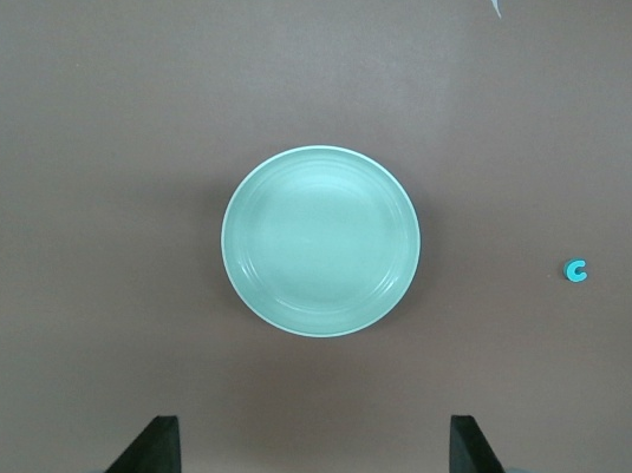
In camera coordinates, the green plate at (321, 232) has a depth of 47.2 cm.
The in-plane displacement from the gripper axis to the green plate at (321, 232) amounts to 1.4 cm left and 5.5 cm up.
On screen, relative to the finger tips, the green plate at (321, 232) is higher.
